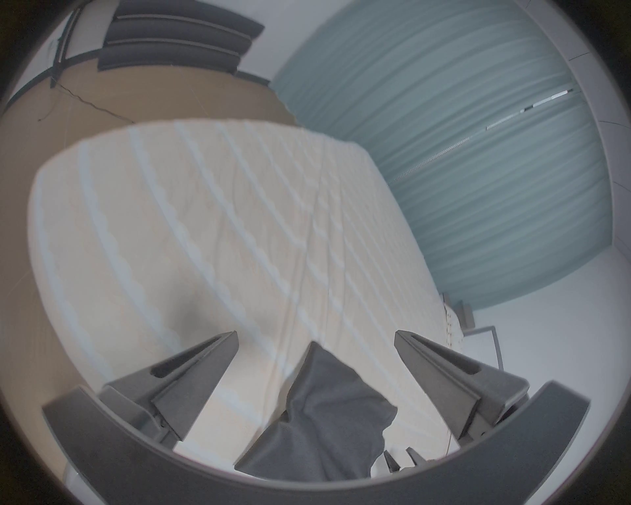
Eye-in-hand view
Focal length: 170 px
> Distance from the surface at (313,207) to the surface at (208,159)? Give it in centimeters.
approximately 21.8 cm
> Camera-wise, the surface at (284,288) or the surface at (398,295), which is closer?
the surface at (284,288)
> What depth does the camera see the surface at (313,207) at? Give it in centimeters.
approximately 35.6 cm
> How much distance separates the camera from the surface at (208,159)? Give it in centimeters.
approximately 21.0 cm
> What distance separates the surface at (408,260) from the camera? Give it in centimeters.
approximately 80.7 cm
